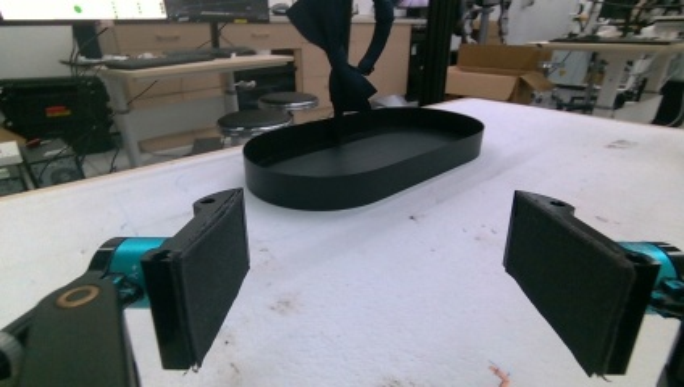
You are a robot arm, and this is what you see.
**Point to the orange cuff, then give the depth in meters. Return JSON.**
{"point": null, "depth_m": null}

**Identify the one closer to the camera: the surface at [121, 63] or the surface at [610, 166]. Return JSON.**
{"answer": "surface at [610, 166]"}

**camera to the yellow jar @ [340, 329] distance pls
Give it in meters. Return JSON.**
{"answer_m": null}

